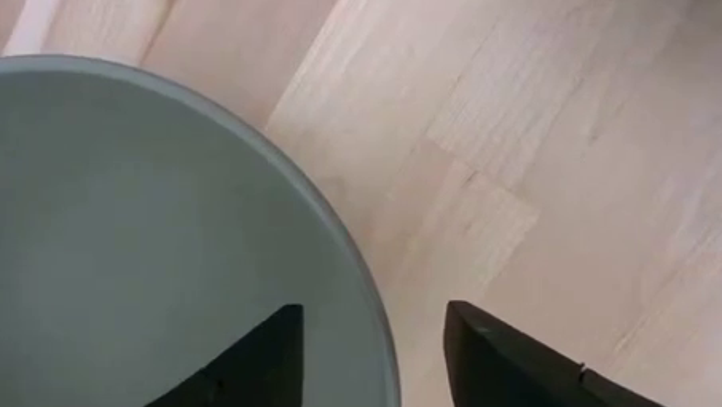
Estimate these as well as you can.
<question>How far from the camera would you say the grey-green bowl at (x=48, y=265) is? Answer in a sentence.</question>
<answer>It's roughly 156 mm from the lens.</answer>
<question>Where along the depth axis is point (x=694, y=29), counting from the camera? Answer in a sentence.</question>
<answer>I'd estimate 166 mm.</answer>
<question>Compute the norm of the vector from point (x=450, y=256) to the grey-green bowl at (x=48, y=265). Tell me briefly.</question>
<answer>About 131 mm.</answer>
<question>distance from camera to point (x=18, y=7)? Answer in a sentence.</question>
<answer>It's roughly 172 mm from the lens.</answer>
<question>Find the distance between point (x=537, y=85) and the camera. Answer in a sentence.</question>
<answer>It's roughly 169 mm from the lens.</answer>
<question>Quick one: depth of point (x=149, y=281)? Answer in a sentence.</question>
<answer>It's roughly 165 mm from the lens.</answer>
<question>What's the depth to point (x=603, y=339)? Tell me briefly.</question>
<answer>About 176 mm.</answer>
